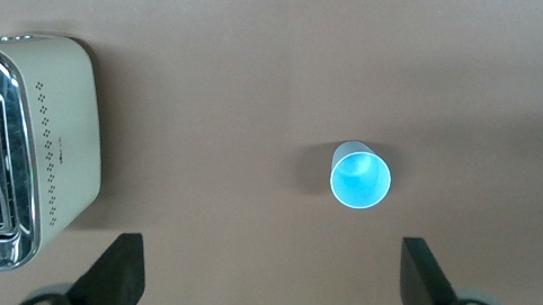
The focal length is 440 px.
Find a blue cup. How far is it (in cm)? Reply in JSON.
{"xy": [361, 175], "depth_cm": 61.7}
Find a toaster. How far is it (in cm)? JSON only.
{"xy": [18, 135], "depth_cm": 44.9}
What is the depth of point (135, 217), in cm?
65.5
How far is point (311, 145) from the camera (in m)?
0.64
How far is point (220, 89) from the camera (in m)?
0.62
